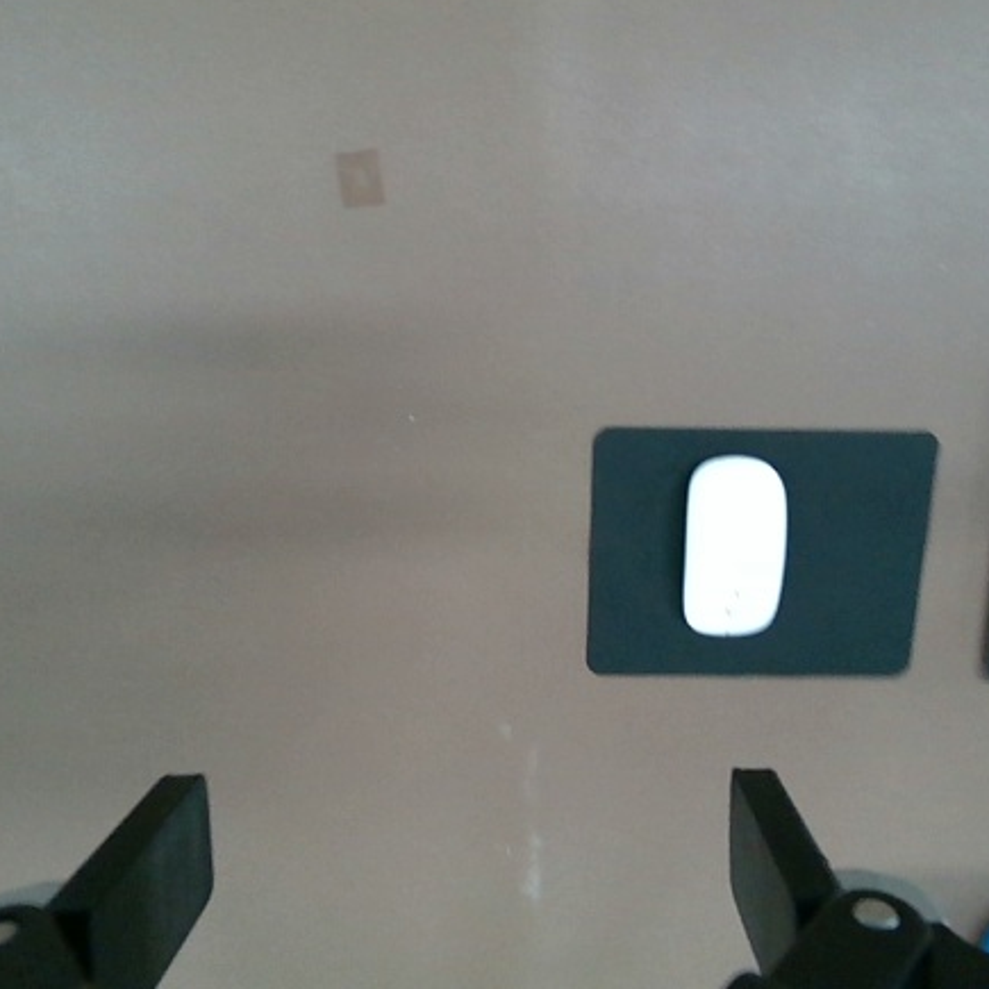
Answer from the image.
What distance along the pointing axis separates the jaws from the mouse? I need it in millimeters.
368
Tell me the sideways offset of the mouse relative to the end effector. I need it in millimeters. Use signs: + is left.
-134
